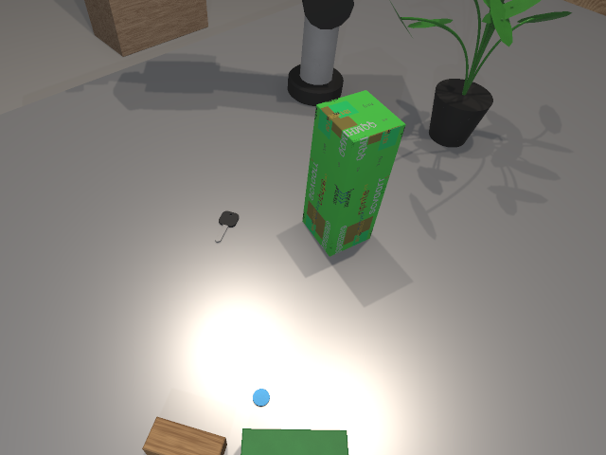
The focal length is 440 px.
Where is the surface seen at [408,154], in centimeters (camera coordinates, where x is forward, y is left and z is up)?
(79.0, -19.0, 13.1)

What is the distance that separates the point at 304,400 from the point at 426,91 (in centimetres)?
70.1

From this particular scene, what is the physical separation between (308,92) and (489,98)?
1.063 feet

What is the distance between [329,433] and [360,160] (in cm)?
29.0

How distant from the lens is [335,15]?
0.74 m

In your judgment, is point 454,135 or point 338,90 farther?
point 338,90

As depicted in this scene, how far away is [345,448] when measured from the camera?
1.389 ft

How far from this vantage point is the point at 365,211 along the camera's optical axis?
59.2 centimetres

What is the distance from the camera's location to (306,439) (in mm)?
426

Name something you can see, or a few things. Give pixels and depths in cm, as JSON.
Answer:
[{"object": "key", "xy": [226, 223], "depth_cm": 64.9}, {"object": "coin", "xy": [260, 397], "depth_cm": 49.1}, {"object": "box", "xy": [348, 169], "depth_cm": 50.0}]

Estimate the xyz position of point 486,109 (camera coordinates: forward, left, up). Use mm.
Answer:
(744, -310, 199)

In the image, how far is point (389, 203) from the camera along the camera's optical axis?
0.71 metres

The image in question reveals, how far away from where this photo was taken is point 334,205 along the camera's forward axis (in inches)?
21.98

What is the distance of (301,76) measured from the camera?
2.816ft

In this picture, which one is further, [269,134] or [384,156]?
[269,134]

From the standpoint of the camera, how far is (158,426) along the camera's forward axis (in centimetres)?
43.7

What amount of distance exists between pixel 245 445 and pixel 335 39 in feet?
2.23
